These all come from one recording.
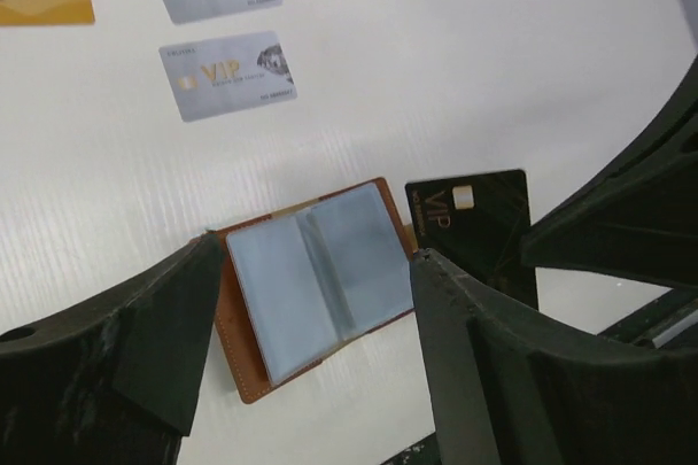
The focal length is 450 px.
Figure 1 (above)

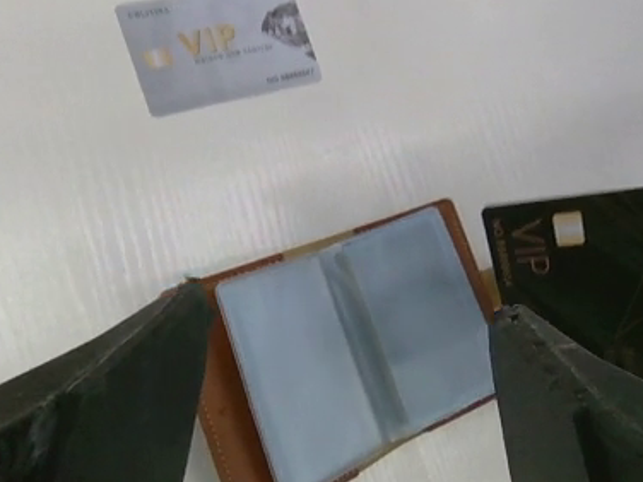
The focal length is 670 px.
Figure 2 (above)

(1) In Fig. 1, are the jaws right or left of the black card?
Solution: left
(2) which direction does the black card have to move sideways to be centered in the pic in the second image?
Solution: left
